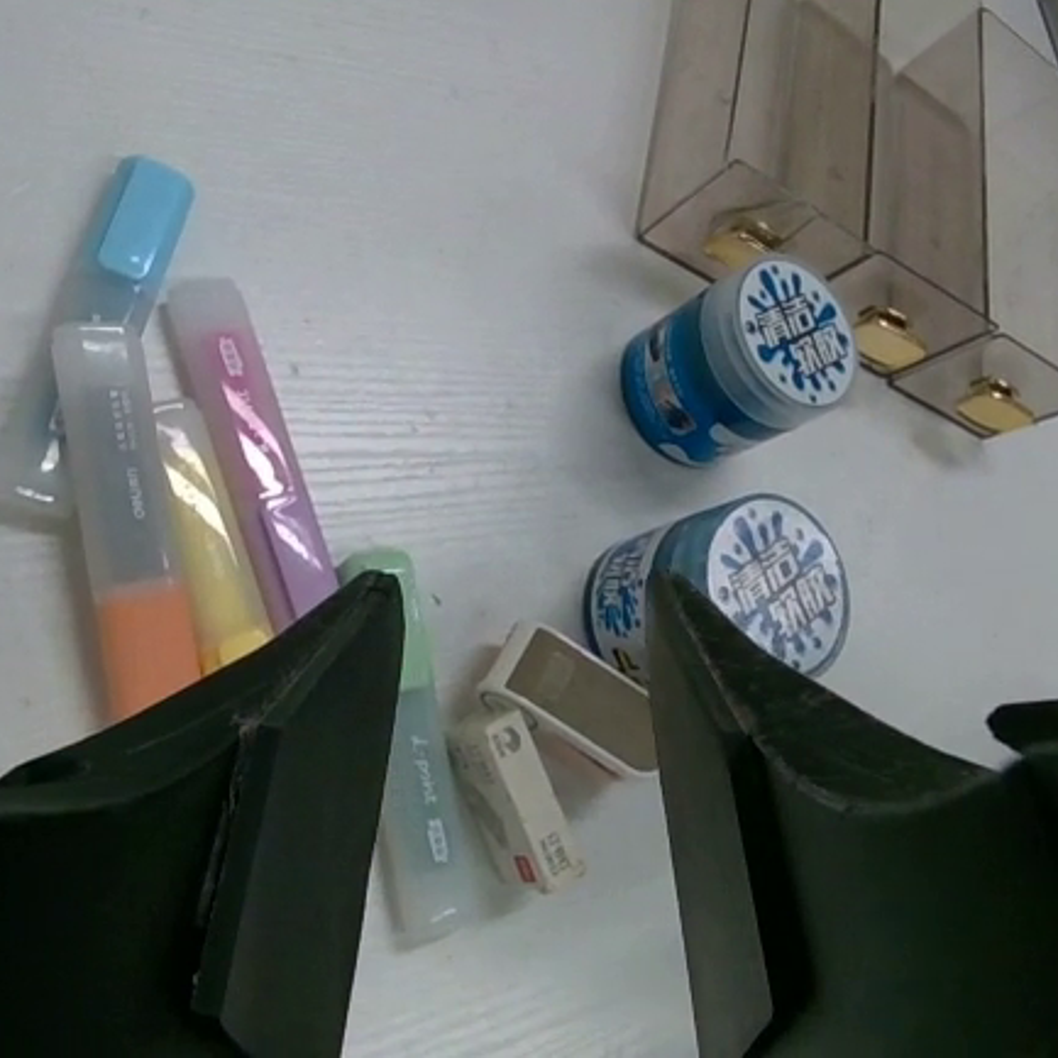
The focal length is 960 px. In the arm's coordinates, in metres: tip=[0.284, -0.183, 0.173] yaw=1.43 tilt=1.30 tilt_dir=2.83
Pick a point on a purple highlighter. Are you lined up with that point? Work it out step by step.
Purple highlighter: at (228, 384)
Where the gripper would land if lowered straight down: (251, 711)
Error right in the image ≈ -0.021 m
Error up in the image ≈ 0.095 m
Image right, in the arm's axes = (cos(yaw), sin(yaw)) = (cos(1.43), sin(1.43)) = (0.140, 0.990)
Image up, in the arm's axes = (-sin(yaw), cos(yaw)) = (-0.990, 0.140)
Move = error right × image right + error up × image up = -0.021 × (0.140, 0.990) + 0.095 × (-0.990, 0.140) = (-0.097, -0.007) m
Target = tip + move = (0.284, -0.183) + (-0.097, -0.007) = (0.187, -0.190) m
Length of the move = √((-0.097)² + (-0.007)²) = 0.097 m
Lined up (within 0.02 m)? 0.097 ≥ 0.02, so no
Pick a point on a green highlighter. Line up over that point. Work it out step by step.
Green highlighter: at (431, 875)
Where the gripper would land if lowered straight down: (251, 711)
Error right in the image ≈ 0.056 m
Error up in the image ≈ -0.046 m
Image right, in the arm's axes = (cos(yaw), sin(yaw)) = (cos(1.43), sin(1.43)) = (0.140, 0.990)
Image up, in the arm's axes = (-sin(yaw), cos(yaw)) = (-0.990, 0.140)
Move = error right × image right + error up × image up = 0.056 × (0.140, 0.990) + (-0.046) × (-0.990, 0.140) = (0.053, 0.049) m
Target = tip + move = (0.284, -0.183) + (0.053, 0.049) = (0.337, -0.134) m
Length of the move = √(0.053² + 0.049²) = 0.072 m
Lined up before moving (within 0.02 m)? 0.072 ≥ 0.02, so no
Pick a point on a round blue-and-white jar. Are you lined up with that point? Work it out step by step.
Round blue-and-white jar: at (756, 355)
Where the gripper would land if lowered straight down: (251, 711)
Error right in the image ≈ 0.144 m
Error up in the image ≈ 0.123 m
Image right, in the arm's axes = (cos(yaw), sin(yaw)) = (cos(1.43), sin(1.43)) = (0.140, 0.990)
Image up, in the arm's axes = (-sin(yaw), cos(yaw)) = (-0.990, 0.140)
Move = error right × image right + error up × image up = 0.144 × (0.140, 0.990) + 0.123 × (-0.990, 0.140) = (-0.102, 0.160) m
Target = tip + move = (0.284, -0.183) + (-0.102, 0.160) = (0.182, -0.023) m
Length of the move = √((-0.102)² + 0.160²) = 0.190 m
Lined up (within 0.02 m)? 0.190 ≥ 0.02, so no
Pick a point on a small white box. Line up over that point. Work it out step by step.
Small white box: at (499, 770)
Where the gripper would land if lowered straight down: (251, 711)
Error right in the image ≈ 0.069 m
Error up in the image ≈ -0.015 m
Image right, in the arm's axes = (cos(yaw), sin(yaw)) = (cos(1.43), sin(1.43)) = (0.140, 0.990)
Image up, in the arm's axes = (-sin(yaw), cos(yaw)) = (-0.990, 0.140)
Move = error right × image right + error up × image up = 0.069 × (0.140, 0.990) + (-0.015) × (-0.990, 0.140) = (0.025, 0.066) m
Target = tip + move = (0.284, -0.183) + (0.025, 0.066) = (0.309, -0.117) m
Length of the move = √(0.025² + 0.066²) = 0.071 m
Lined up before moving (within 0.02 m)? 0.071 ≥ 0.02, so no
